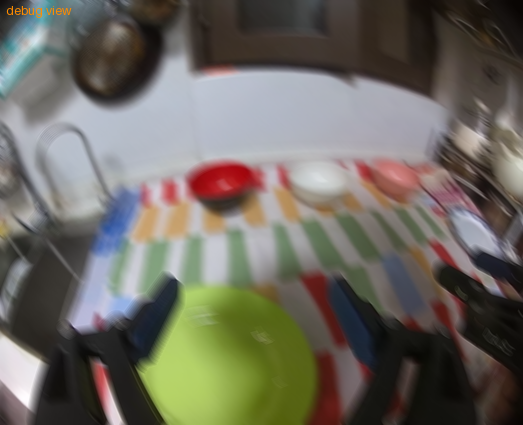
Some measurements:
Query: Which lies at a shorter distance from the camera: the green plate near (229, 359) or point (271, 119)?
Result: green plate near (229, 359)
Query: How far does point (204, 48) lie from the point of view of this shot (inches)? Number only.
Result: 13.3
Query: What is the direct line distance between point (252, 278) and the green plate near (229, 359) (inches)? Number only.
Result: 4.3
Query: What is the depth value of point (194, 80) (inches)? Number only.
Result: 13.0
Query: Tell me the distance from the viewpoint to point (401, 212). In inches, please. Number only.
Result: 14.0
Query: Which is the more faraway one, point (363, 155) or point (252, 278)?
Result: point (363, 155)
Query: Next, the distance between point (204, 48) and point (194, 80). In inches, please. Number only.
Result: 3.8
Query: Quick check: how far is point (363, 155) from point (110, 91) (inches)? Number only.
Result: 22.9
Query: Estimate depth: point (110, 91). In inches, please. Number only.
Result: 10.7
